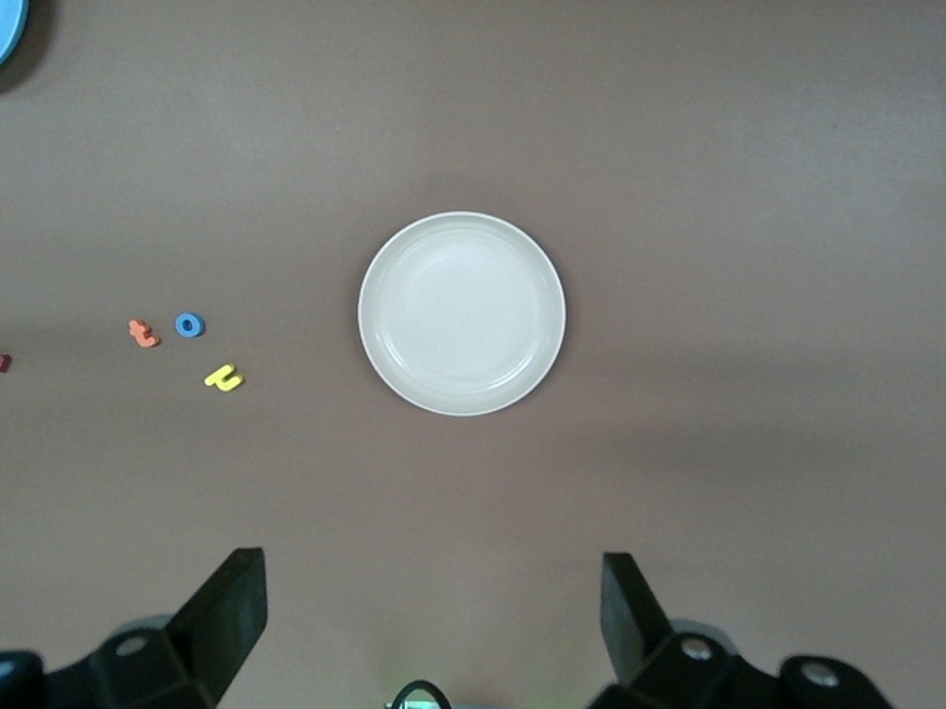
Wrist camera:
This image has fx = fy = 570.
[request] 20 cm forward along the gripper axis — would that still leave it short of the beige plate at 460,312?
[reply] yes
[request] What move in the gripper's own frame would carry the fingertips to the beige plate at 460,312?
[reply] left by 0.1 cm / up by 5.6 cm / forward by 41.7 cm
